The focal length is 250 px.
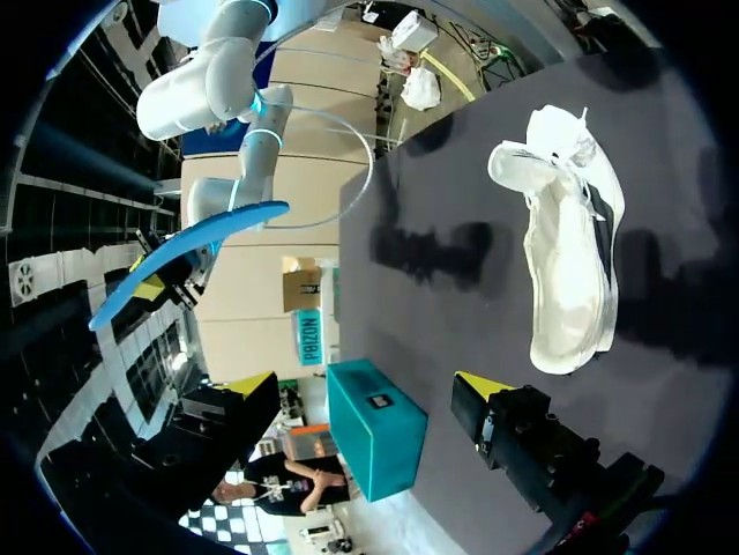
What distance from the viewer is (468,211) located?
375mm

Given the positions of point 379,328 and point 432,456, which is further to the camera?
point 379,328

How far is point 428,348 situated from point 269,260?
6.646ft

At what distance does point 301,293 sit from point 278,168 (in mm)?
1130

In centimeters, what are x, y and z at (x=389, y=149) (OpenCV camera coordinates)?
(21.4, -128.0, 208.8)

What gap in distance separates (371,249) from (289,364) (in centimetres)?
228.9

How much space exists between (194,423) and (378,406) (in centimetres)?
54.1

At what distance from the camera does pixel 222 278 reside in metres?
2.036

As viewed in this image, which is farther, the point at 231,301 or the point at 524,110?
the point at 231,301

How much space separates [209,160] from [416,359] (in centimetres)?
211.6

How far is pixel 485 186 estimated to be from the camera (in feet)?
1.090

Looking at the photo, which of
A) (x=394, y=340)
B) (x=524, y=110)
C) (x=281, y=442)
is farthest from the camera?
(x=281, y=442)

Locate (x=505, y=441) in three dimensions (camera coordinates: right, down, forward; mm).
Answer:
(42, 48, 54)

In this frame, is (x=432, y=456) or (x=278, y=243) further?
(x=278, y=243)

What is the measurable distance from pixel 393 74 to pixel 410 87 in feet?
2.688

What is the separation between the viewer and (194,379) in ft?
20.727

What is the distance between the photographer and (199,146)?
1288 mm

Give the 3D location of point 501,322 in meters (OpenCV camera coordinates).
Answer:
(0.200, 0.057, 0.321)

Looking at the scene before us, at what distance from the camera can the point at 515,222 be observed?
290 millimetres

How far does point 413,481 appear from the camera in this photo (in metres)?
0.516

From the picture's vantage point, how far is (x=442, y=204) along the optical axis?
1.416 feet

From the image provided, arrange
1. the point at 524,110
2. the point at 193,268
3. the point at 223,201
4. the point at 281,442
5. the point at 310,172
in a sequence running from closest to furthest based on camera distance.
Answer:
1. the point at 524,110
2. the point at 193,268
3. the point at 223,201
4. the point at 310,172
5. the point at 281,442

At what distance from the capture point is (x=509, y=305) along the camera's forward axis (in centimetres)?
30.8
